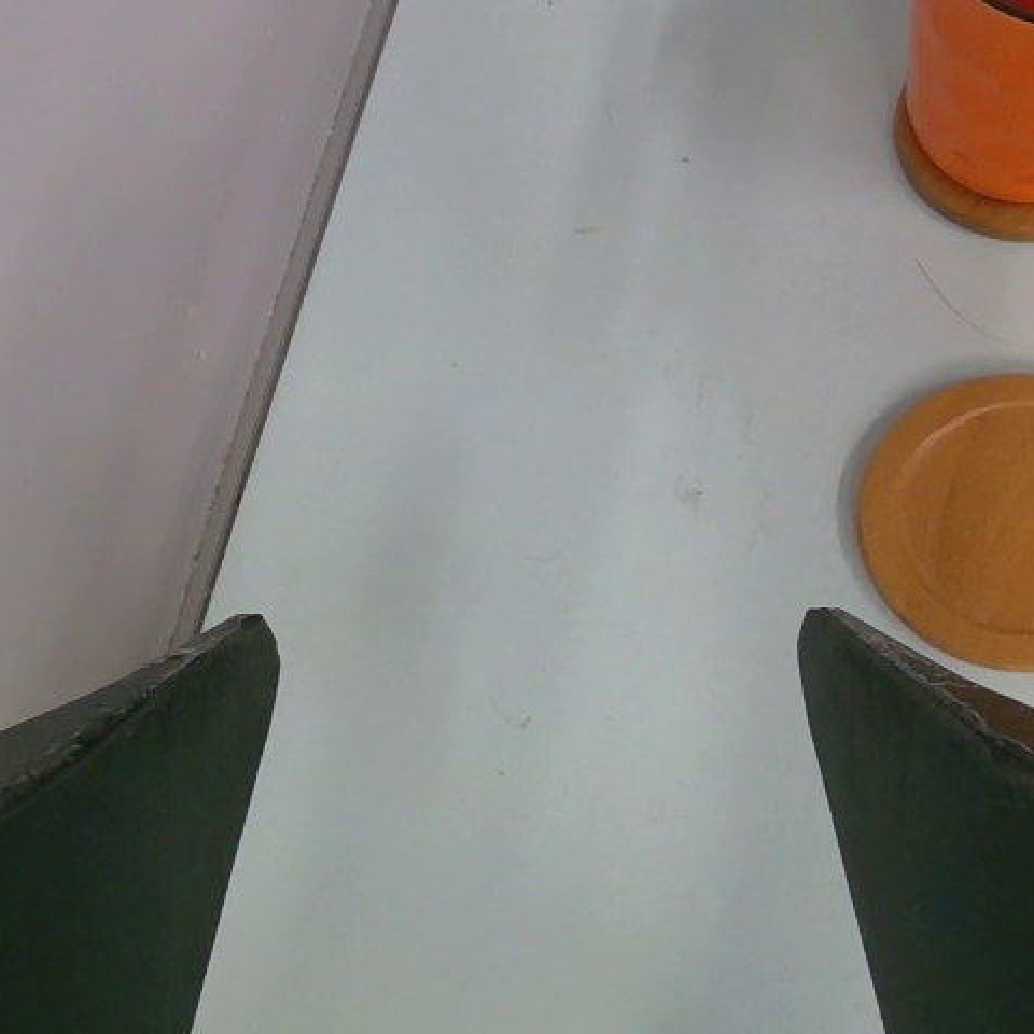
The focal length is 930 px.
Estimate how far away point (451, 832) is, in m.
0.299
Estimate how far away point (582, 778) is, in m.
0.292
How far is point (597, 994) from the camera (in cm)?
27.4
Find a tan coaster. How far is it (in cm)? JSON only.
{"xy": [1028, 507], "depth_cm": 27.1}
